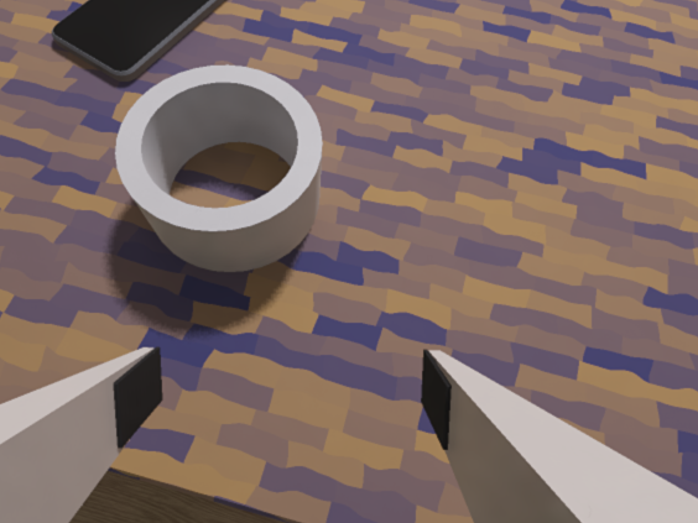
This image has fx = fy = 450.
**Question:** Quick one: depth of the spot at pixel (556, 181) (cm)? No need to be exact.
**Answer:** 29

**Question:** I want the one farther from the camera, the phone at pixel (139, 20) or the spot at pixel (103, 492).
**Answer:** spot at pixel (103, 492)

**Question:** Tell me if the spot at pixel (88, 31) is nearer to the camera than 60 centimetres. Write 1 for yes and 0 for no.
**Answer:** 1

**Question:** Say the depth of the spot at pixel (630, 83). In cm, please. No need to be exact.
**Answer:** 33

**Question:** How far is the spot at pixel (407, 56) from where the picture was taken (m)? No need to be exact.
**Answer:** 0.32

